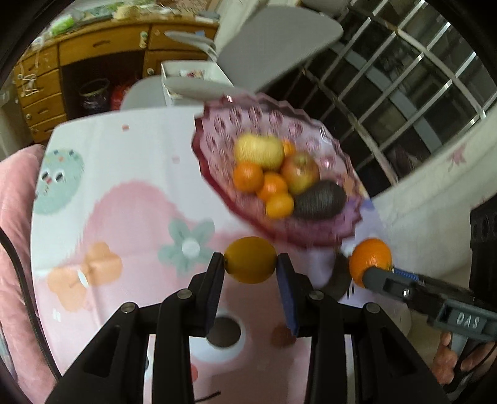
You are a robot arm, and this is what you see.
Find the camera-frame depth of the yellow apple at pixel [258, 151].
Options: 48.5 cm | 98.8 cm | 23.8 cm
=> 23.8 cm
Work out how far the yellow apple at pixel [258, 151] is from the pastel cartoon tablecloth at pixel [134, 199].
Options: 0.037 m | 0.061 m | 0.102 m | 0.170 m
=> 0.170 m
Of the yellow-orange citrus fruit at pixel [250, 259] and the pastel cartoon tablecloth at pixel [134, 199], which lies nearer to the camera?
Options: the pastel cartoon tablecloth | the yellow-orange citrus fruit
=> the yellow-orange citrus fruit
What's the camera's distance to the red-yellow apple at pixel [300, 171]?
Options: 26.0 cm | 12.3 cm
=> 26.0 cm
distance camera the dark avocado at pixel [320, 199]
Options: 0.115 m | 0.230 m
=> 0.230 m
